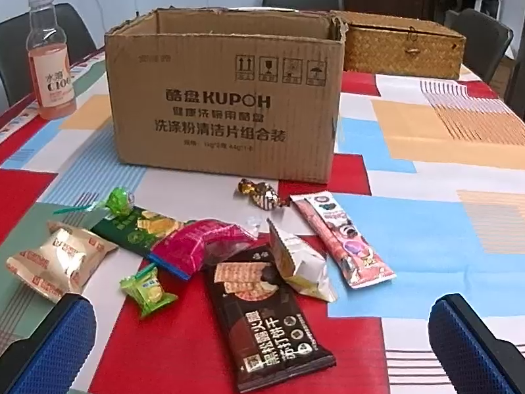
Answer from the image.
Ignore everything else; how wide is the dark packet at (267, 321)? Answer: 5.6 cm
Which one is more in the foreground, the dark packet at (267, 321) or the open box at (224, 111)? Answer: The dark packet
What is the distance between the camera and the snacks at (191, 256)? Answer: 27.1 cm
